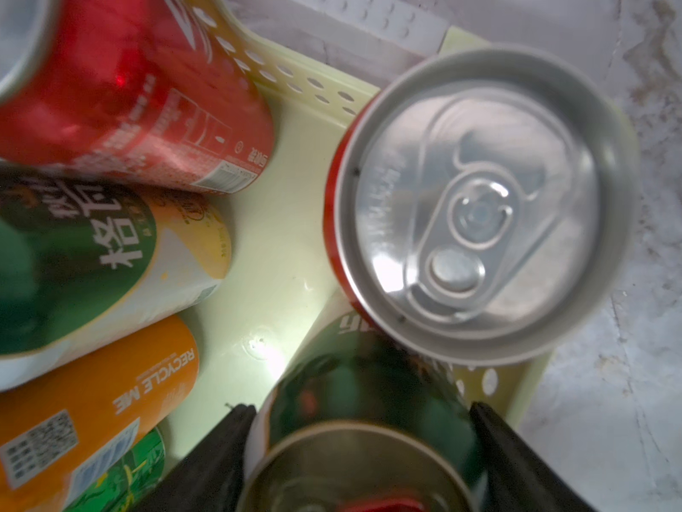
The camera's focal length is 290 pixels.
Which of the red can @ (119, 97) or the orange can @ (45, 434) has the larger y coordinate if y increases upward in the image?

the red can

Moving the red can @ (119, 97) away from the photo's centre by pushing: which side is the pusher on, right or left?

right

